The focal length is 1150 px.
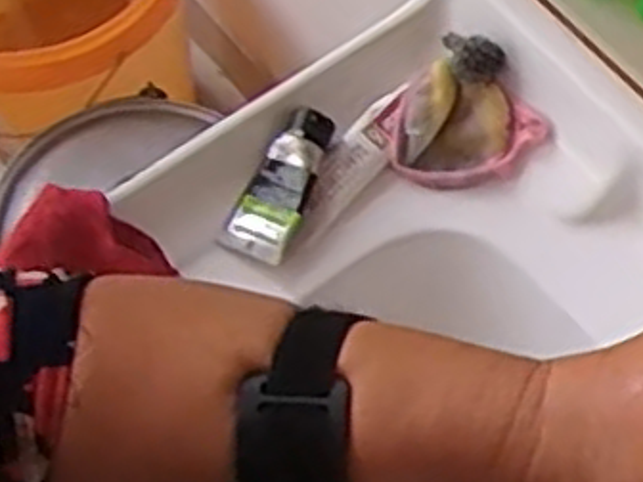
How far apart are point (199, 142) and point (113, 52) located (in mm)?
501

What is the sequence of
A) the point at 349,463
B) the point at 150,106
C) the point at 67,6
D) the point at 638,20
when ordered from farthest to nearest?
1. the point at 67,6
2. the point at 150,106
3. the point at 638,20
4. the point at 349,463

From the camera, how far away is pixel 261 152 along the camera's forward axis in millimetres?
817

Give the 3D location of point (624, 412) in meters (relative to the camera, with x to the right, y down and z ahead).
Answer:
(0.093, 0.053, 0.348)

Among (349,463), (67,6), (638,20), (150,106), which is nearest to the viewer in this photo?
(349,463)

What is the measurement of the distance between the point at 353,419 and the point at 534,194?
19.45 inches

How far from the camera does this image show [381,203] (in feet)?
2.710

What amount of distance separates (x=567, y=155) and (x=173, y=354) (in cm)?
51.1

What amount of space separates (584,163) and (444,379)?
487 mm

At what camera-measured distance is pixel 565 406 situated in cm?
35.7

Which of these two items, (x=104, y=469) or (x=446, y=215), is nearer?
(x=104, y=469)

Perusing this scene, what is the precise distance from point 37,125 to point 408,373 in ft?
3.488

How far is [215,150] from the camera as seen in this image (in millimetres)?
801

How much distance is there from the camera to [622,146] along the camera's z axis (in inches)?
31.77

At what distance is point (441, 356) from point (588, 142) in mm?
480

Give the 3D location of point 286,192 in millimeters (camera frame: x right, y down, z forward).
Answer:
(-24, -34, 803)

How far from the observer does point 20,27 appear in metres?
1.532

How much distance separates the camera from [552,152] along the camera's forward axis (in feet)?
2.697

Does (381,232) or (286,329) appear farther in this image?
(381,232)

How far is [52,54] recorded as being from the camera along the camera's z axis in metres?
1.260

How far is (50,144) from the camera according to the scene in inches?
50.68

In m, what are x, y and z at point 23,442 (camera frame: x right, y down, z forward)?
(-0.092, 0.063, 0.366)

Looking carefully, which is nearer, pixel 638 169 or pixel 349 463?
pixel 349 463
